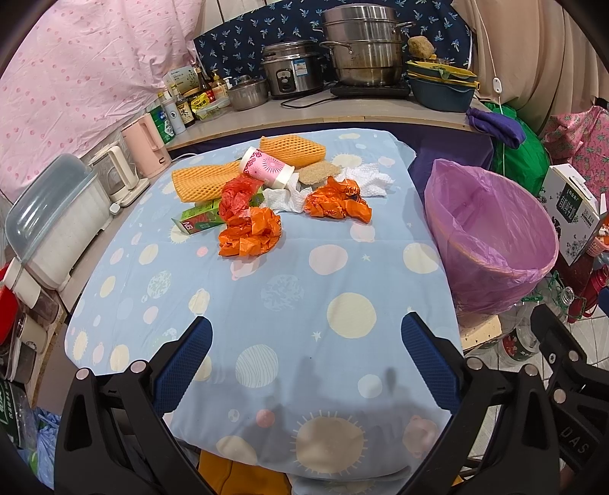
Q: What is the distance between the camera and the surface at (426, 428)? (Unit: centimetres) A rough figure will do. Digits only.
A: 14
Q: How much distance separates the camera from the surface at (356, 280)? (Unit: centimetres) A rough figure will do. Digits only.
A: 26
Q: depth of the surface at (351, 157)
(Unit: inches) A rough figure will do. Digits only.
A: 17
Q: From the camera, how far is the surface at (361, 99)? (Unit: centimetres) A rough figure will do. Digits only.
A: 68
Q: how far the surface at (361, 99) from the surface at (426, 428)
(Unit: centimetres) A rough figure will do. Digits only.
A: 87
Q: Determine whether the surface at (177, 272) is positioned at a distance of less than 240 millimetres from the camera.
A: No.
